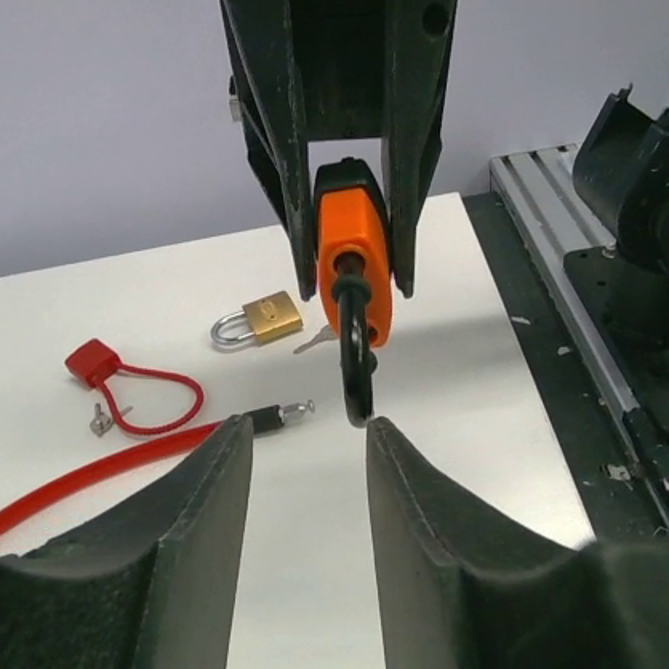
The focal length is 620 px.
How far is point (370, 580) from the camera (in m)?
0.326
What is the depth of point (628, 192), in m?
0.332
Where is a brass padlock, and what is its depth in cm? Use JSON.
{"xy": [271, 317], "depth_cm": 50.2}
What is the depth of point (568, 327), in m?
0.466
